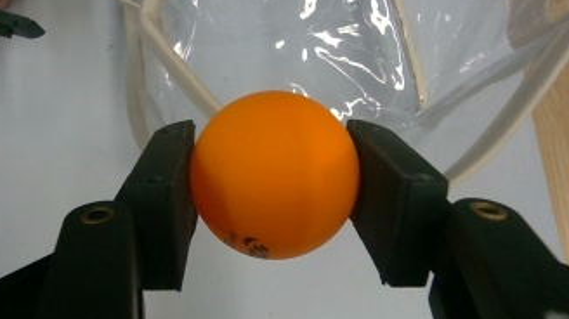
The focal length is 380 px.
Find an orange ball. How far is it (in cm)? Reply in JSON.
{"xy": [273, 160], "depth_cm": 8.8}
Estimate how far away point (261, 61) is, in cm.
33.5
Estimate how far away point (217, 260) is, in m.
0.32
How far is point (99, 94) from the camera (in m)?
0.34
